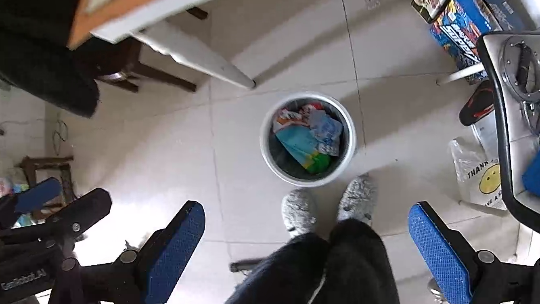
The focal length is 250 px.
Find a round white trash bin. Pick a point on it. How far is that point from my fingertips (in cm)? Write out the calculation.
Where the fingertips would meet: pixel (308, 201), depth ≈ 12.9 cm
Round white trash bin: pixel (348, 137), depth ≈ 64.8 cm
Ahead = object depth - fingertip depth = 64.8 - 12.9 = 51.9 cm
Right of the fingertips ≈ 11.1 cm
Down from the fingertips ≈ -2.6 cm
Total distance = √(ahead² + right² + down²) = √(51.9² + 11.1² + (-2.6)²) = 53.1 cm
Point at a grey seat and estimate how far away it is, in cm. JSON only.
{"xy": [500, 84], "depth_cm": 41.3}
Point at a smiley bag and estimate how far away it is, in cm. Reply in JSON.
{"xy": [479, 177], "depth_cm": 71.4}
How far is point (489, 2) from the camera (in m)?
0.538
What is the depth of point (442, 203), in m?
0.825
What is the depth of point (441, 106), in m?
0.840
